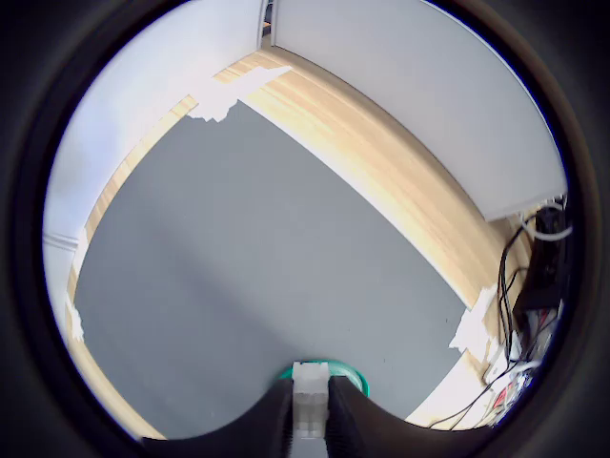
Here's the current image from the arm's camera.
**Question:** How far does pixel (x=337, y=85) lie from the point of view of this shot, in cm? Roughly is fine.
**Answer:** about 24 centimetres

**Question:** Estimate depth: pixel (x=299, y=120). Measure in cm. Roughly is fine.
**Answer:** about 23 centimetres

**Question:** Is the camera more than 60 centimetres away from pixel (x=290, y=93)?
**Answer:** nope

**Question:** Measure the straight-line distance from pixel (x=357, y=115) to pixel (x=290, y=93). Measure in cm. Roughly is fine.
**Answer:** about 7 centimetres

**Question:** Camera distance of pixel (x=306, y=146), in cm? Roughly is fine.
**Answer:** about 23 centimetres

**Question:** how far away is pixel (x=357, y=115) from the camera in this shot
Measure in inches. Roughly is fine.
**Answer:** about 9 inches

